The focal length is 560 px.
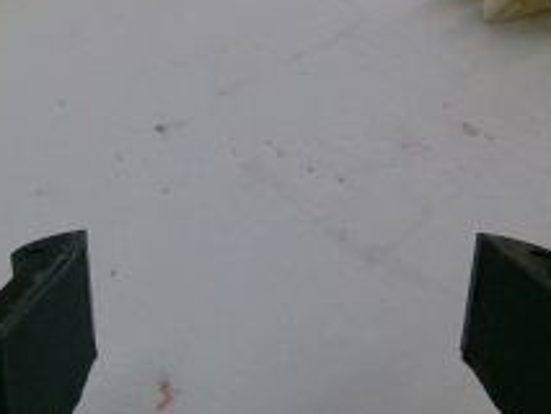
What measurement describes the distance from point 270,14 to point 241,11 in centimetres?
1.8

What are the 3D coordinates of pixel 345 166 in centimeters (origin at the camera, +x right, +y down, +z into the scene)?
(3.0, -1.8, 25.6)

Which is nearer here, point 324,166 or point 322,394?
point 322,394

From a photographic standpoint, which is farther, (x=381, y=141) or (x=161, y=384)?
(x=381, y=141)

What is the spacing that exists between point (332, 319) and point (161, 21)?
23.1 centimetres

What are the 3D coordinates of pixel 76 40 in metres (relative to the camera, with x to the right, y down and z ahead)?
(-0.118, -0.099, 0.328)

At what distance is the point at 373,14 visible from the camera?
0.361 m

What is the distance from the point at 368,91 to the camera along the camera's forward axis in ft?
0.982

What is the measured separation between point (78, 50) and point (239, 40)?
0.093 metres

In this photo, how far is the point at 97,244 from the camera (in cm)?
21.7

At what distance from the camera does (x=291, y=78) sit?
0.306 metres

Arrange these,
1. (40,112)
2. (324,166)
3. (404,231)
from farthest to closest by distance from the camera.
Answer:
(40,112) > (324,166) > (404,231)

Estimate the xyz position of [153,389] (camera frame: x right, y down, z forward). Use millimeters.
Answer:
(-39, 59, 175)

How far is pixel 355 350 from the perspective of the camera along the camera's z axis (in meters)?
0.190

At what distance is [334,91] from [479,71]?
0.271ft

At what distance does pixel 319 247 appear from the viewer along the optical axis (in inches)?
8.72

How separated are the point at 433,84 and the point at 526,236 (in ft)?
0.354

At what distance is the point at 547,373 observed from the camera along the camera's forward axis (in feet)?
0.280

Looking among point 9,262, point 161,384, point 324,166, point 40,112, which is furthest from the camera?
point 40,112

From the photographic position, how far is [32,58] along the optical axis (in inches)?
12.33

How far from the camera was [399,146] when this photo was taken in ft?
0.882

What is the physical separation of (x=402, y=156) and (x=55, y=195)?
0.155m

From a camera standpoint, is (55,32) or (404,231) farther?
(55,32)
